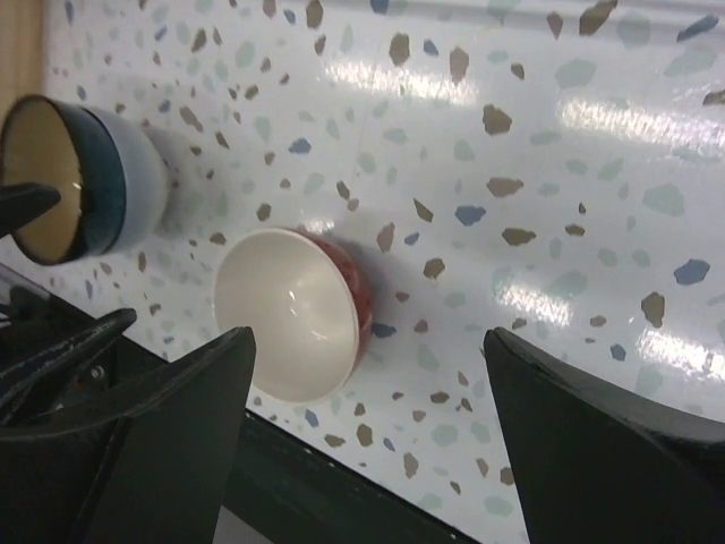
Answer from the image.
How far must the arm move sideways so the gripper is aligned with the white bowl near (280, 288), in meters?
0.071 meters left.

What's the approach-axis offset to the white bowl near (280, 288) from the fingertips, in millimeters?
139 millimeters.

